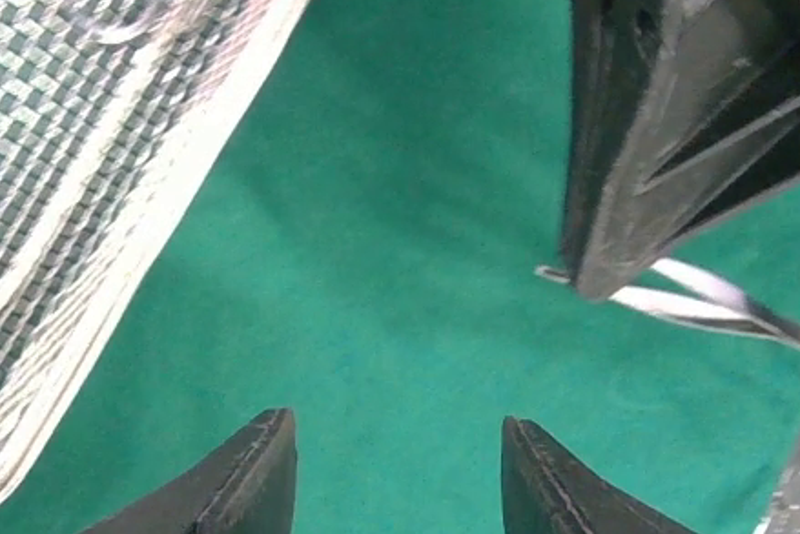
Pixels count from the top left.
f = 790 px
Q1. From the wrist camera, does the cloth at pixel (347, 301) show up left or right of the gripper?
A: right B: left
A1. B

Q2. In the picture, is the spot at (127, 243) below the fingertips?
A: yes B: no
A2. B

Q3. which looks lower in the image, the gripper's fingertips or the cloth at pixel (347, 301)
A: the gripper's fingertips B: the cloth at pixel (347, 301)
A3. A

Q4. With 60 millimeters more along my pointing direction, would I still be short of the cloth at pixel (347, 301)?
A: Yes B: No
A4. A

